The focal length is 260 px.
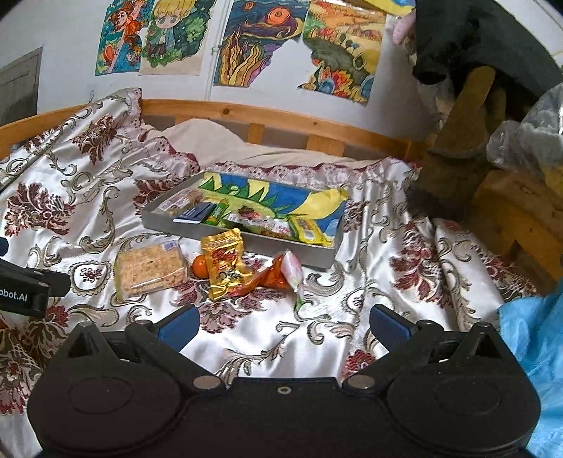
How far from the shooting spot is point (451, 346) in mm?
73

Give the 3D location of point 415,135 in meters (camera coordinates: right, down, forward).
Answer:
(0.460, -0.380, 0.790)

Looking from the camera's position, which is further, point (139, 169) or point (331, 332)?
point (139, 169)

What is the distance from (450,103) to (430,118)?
32.3 cm

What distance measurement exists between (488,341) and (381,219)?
19.21 inches

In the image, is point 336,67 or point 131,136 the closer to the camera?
point 131,136

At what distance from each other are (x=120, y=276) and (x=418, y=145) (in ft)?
2.842

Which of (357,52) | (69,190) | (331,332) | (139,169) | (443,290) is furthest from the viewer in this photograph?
(357,52)

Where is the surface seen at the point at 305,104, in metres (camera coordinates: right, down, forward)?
(0.069, -0.455, 0.782)

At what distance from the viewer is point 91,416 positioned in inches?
1.34

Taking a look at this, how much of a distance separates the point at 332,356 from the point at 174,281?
0.726 feet

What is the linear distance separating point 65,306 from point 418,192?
604mm

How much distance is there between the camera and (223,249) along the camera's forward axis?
0.378m

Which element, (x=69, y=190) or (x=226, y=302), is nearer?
(x=226, y=302)

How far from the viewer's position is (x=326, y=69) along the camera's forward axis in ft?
2.347

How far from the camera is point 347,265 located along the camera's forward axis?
0.420 meters

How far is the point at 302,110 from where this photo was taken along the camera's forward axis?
791 millimetres

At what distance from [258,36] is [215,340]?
877 mm

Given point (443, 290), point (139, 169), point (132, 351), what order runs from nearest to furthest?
point (132, 351) → point (443, 290) → point (139, 169)

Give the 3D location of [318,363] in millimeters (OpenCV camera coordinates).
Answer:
(34, 120, 242)

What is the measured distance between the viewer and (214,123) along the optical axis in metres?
0.741

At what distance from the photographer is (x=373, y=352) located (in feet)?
0.911

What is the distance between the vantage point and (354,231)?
0.490m
